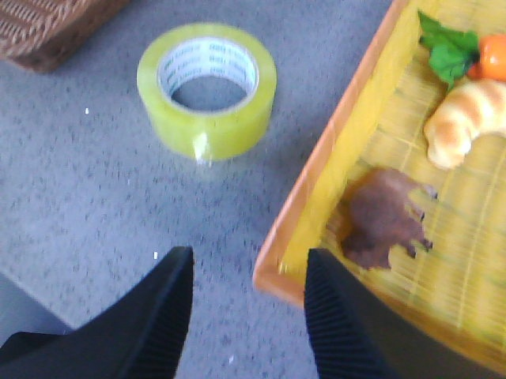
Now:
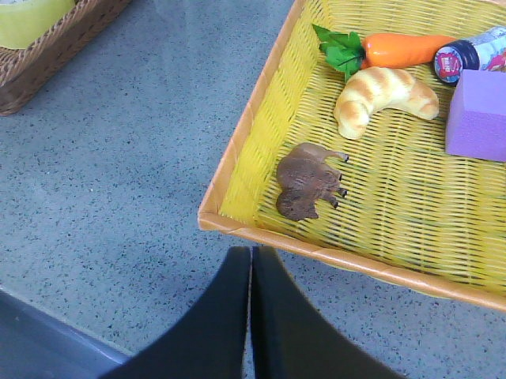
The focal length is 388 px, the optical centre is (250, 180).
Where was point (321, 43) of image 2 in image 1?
[423, 35]
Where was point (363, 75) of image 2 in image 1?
[473, 90]
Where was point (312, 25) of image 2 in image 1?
[418, 13]
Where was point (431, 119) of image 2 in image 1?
out of view
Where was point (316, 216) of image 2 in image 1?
[388, 267]
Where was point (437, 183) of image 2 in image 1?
out of view
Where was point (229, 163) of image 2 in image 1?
[299, 201]
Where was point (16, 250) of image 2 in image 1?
[39, 242]
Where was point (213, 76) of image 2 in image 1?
[283, 55]
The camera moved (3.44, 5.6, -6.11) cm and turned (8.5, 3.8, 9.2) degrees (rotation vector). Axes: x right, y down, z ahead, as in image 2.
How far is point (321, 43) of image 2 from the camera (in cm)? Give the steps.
Match in image 1: (423, 35)
Lens distortion: small
Corrected for the turn = (423, 35) rotated by (-8.5, -3.8, -9.2) degrees = (367, 78)
Disparity in x = 367 − 321 = 46 px
Pixels from centre = 367 − 250 = 117 px
Depth = (focal length × move right − pixels from centre × move ahead) ÷ disparity = (388 × 3.44 − 117 × (-6.11)) ÷ 46 = (1334.72 − (-714.87)) ÷ 46 = 2049.59 ÷ 46 = 44.6 cm
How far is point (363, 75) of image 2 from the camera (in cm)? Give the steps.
Match in image 1: (473, 90)
Lens distortion: small
Corrected for the turn = (473, 90) rotated by (-8.5, -3.8, -9.2) degrees = (423, 121)
Disparity in x = 423 − 363 = 60 px
Pixels from centre = 423 − 250 = 173 px
Depth = (focal length × move right − pixels from centre × move ahead) ÷ disparity = (388 × 3.44 − 173 × (-6.11)) ÷ 60 = (1334.72 − (-1057.03)) ÷ 60 = 2391.75 ÷ 60 = 39.9 cm
